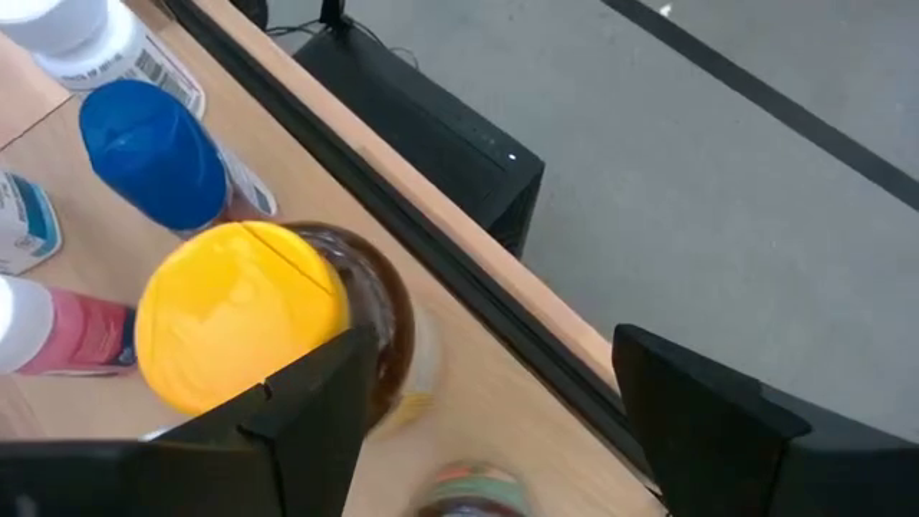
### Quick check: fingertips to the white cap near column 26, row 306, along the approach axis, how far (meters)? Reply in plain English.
The approach-axis offset between the TCP and the white cap near column 26, row 306 is 0.065 m.

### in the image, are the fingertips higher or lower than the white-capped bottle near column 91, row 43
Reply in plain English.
In the image, the fingertips appear lower than the white-capped bottle near column 91, row 43.

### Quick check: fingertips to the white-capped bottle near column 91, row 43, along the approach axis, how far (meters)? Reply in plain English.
The approach-axis offset between the TCP and the white-capped bottle near column 91, row 43 is 0.137 m.

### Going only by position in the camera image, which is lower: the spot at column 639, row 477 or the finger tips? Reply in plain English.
The spot at column 639, row 477 is lower in the camera image.

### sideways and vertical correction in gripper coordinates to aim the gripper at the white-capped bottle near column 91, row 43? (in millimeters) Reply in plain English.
To line the gripper up with the white-capped bottle near column 91, row 43 in its own frame, it should move 178 mm left and 74 mm up.

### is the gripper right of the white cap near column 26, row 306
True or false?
True

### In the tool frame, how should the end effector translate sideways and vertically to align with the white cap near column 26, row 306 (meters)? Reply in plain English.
To center the white cap near column 26, row 306 on the tool axis, the gripper moves 0.177 m left and 0.024 m down.

